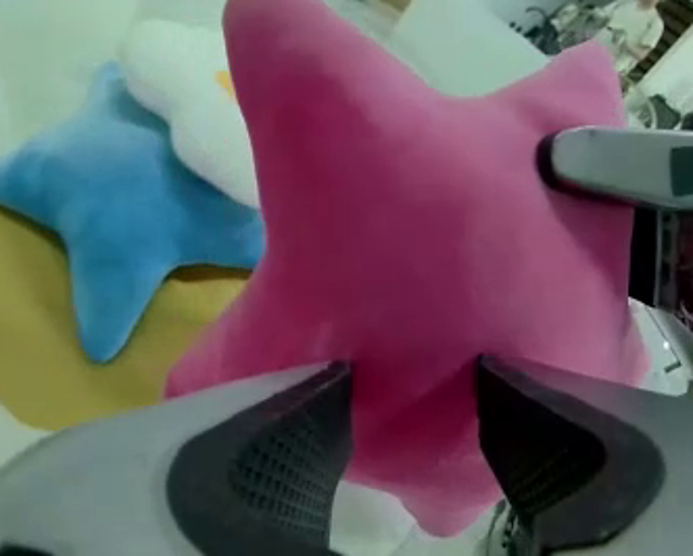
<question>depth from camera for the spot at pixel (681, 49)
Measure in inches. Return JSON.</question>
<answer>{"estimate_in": 72.6}</answer>
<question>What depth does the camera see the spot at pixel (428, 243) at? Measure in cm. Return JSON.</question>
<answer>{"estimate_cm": 9.9}</answer>
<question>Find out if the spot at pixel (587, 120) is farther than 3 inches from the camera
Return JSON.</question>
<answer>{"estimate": true}</answer>
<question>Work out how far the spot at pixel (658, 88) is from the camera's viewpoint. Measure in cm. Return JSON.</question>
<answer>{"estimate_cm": 236.8}</answer>
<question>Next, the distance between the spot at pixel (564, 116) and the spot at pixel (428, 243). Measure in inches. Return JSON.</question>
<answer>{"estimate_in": 3.5}</answer>
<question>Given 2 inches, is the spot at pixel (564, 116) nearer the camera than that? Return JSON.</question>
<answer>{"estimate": false}</answer>
